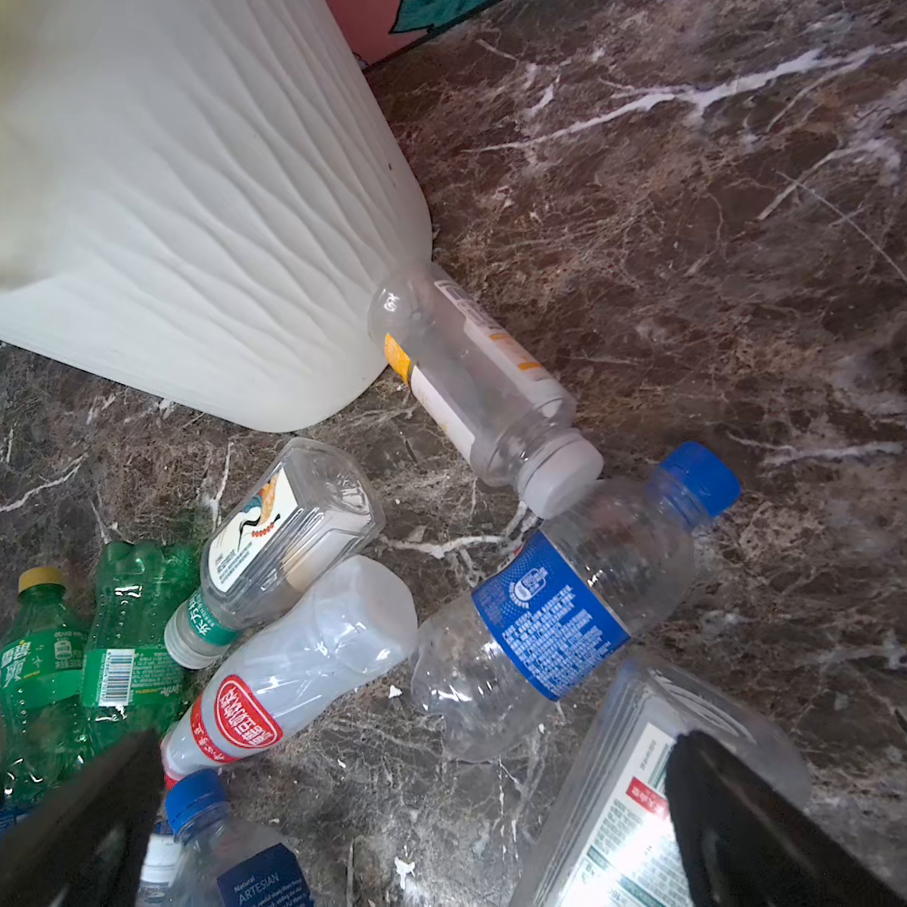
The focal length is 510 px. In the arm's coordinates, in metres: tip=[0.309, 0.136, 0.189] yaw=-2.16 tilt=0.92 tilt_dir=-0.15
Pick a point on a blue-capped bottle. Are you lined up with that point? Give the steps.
Blue-capped bottle: at (600, 574)
Spot straight below the gripper: (586, 700)
Offset right in the picture ≈ 0.021 m
Offset up in the picture ≈ 0.046 m
Picture right, in the arm's axes = (cos(yaw), sin(yaw)) = (cos(-2.16), sin(-2.16)) = (-0.556, -0.831)
Picture up, in the arm's axes = (-sin(yaw), cos(yaw)) = (0.831, -0.556)
Move = offset right × picture right + offset up × picture up = 0.021 × (-0.556, -0.831) + 0.046 × (0.831, -0.556) = (0.027, -0.043) m
New position = tip + move = (0.309, 0.136) + (0.027, -0.043) = (0.336, 0.093) m
Distance to move = √(0.027² + (-0.043)²) = 0.051 m
Lined up (within 0.02 m)? 0.051 ≥ 0.02, so no
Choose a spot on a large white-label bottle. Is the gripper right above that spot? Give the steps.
Large white-label bottle: at (479, 382)
Spot straight below the gripper: (586, 700)
Offset right in the picture ≈ -0.022 m
Offset up in the picture ≈ 0.134 m
Picture right, in the arm's axes = (cos(yaw), sin(yaw)) = (cos(-2.16), sin(-2.16)) = (-0.556, -0.831)
Picture up, in the arm's axes = (-sin(yaw), cos(yaw)) = (0.831, -0.556)
Move = offset right × picture right + offset up × picture up = -0.022 × (-0.556, -0.831) + 0.134 × (0.831, -0.556) = (0.124, -0.056) m
New position = tip + move = (0.309, 0.136) + (0.124, -0.056) = (0.433, 0.080) m
Distance to move = √(0.124² + (-0.056)²) = 0.136 m
Lined up (within 0.02 m)? 0.136 ≥ 0.02, so no
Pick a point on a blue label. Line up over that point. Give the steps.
Blue label: at (549, 621)
Spot straight below the gripper: (586, 700)
Offset right in the picture ≈ 0.000 m
Offset up in the picture ≈ 0.030 m
Picture right, in the arm's axes = (cos(yaw), sin(yaw)) = (cos(-2.16), sin(-2.16)) = (-0.556, -0.831)
Picture up, in the arm's axes = (-sin(yaw), cos(yaw)) = (0.831, -0.556)
Move = offset right × picture right + offset up × picture up = 0.000 × (-0.556, -0.831) + 0.030 × (0.831, -0.556) = (0.025, -0.017) m
New position = tip + move = (0.309, 0.136) + (0.025, -0.017) = (0.334, 0.119) m
Distance to move = √(0.025² + (-0.017)²) = 0.030 m
Lined up before moving (within 0.02 m)? 0.030 ≥ 0.02, so no
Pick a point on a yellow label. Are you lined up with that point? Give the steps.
Yellow label: at (398, 357)
Spot straight below the gripper: (586, 700)
Offset right in the picture ≈ -0.070 m
Offset up in the picture ≈ 0.165 m
Picture right, in the arm's axes = (cos(yaw), sin(yaw)) = (cos(-2.16), sin(-2.16)) = (-0.556, -0.831)
Picture up, in the arm's axes = (-sin(yaw), cos(yaw)) = (0.831, -0.556)
Move = offset right × picture right + offset up × picture up = -0.070 × (-0.556, -0.831) + 0.165 × (0.831, -0.556) = (0.176, -0.034) m
New position = tip + move = (0.309, 0.136) + (0.176, -0.034) = (0.485, 0.102) m
Distance to move = √(0.176² + (-0.034)²) = 0.179 m
Lined up (within 0.02 m)? 0.179 ≥ 0.02, so no
